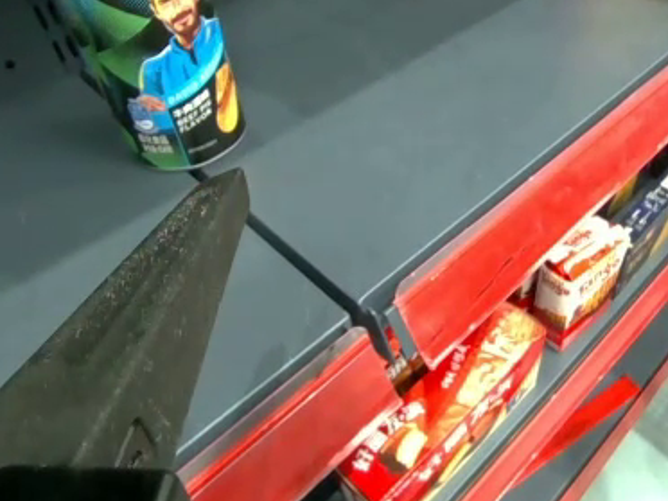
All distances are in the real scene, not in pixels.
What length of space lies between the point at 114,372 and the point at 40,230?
0.884ft

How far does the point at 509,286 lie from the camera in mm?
305

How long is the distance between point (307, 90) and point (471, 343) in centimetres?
33.0

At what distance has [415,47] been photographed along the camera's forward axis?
1.309 ft

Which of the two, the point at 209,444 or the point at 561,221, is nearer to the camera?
the point at 209,444

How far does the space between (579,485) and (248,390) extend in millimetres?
922

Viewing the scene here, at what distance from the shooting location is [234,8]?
0.450 metres

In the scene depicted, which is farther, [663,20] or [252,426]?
[663,20]

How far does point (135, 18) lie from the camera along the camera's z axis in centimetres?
27.6

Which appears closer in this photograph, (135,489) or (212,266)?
(135,489)

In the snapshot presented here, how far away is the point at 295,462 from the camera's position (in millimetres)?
253

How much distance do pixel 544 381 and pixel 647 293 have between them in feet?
0.624

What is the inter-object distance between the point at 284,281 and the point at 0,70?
0.810ft

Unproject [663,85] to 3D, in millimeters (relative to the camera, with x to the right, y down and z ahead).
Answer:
(205, -104, 350)

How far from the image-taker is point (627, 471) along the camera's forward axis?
101.7cm

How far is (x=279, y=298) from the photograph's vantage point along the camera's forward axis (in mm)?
277

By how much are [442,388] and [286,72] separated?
332 millimetres

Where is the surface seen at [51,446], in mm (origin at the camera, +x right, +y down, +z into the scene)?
(-32, 22, 74)

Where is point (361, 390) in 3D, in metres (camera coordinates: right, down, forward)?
(0.012, 0.061, 0.265)

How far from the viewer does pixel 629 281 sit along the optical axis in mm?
739

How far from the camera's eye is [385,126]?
348mm

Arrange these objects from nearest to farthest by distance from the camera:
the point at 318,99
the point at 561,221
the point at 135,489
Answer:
the point at 135,489 < the point at 561,221 < the point at 318,99

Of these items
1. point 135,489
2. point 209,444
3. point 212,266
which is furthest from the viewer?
point 209,444
